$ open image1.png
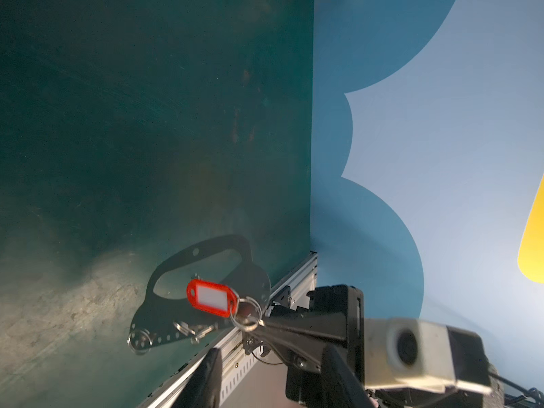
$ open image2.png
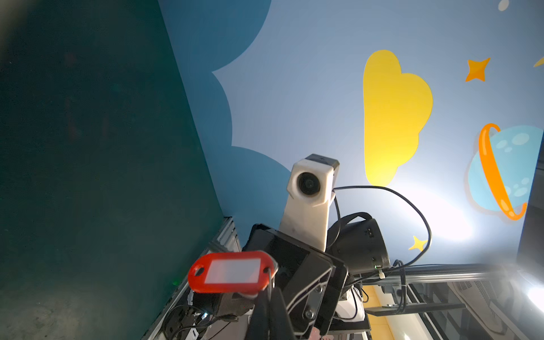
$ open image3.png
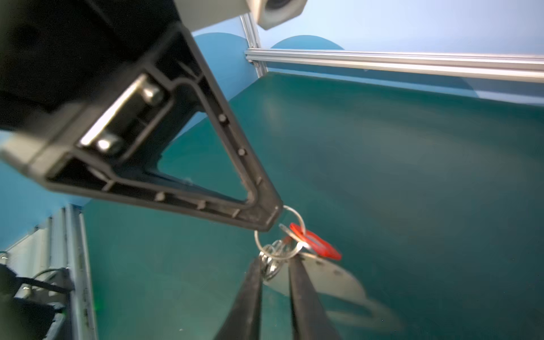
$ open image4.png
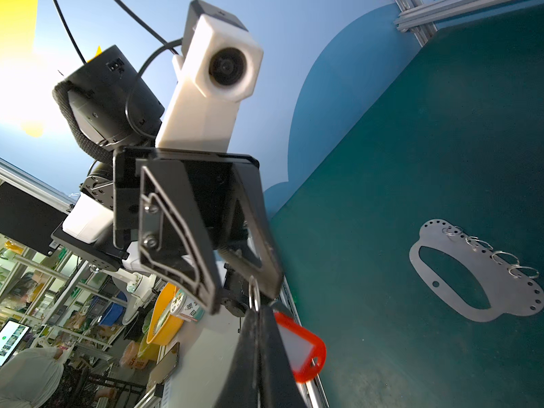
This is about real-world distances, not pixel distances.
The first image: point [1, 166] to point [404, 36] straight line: 730 mm
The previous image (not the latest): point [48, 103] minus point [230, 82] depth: -647 mm
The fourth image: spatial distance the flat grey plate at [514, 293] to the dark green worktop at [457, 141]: 251 mm
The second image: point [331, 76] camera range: 530 mm
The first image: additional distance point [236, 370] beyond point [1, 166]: 258 mm
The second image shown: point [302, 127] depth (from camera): 588 mm
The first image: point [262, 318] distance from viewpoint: 173 mm
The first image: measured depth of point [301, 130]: 619 mm
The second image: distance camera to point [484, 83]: 488 mm
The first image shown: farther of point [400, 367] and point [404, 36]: Point [404, 36]
